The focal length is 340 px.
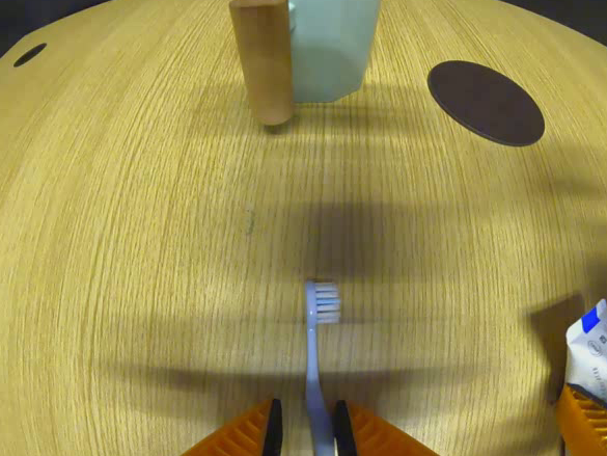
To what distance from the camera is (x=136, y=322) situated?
18.0 centimetres

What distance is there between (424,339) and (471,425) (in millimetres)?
75

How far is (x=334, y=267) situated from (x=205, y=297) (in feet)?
0.259

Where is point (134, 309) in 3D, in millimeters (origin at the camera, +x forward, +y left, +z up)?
(183, 107, -55)

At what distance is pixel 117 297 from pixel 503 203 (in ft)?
0.905

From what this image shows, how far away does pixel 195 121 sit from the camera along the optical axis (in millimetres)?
241

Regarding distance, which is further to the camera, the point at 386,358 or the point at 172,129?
the point at 172,129

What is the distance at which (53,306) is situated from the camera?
7.25 inches

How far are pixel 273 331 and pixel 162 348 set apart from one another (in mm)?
70

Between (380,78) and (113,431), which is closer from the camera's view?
(113,431)

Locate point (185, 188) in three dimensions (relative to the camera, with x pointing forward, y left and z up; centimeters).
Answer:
(21.7, 8.1, 3.2)

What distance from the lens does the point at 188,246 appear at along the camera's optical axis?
19.9 centimetres

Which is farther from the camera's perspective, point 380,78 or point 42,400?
point 380,78

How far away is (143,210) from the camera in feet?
0.692

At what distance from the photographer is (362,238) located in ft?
0.655

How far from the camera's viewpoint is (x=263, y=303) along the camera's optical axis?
0.184 metres

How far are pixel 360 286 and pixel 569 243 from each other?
0.176 metres

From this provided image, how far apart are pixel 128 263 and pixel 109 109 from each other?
18.0 cm

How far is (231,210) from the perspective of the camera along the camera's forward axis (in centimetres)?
20.9

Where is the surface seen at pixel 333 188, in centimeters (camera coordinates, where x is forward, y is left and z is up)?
(21.4, -1.9, 2.9)

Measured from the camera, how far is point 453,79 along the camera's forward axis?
262 mm
